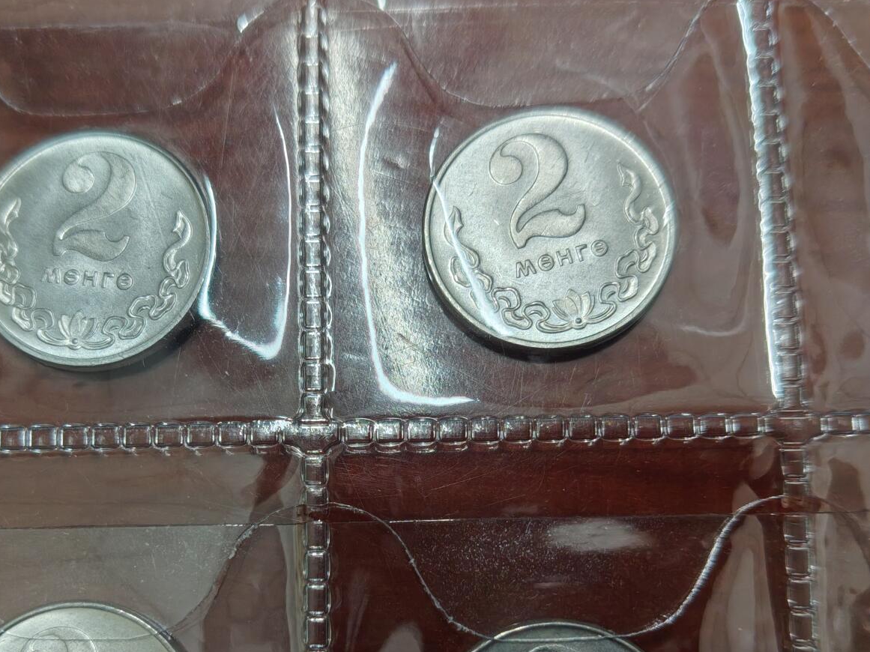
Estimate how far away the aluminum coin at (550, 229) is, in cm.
8.2
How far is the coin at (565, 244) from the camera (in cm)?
8.2
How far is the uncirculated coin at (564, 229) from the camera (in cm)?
8.2
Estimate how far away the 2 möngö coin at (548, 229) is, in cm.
8.2
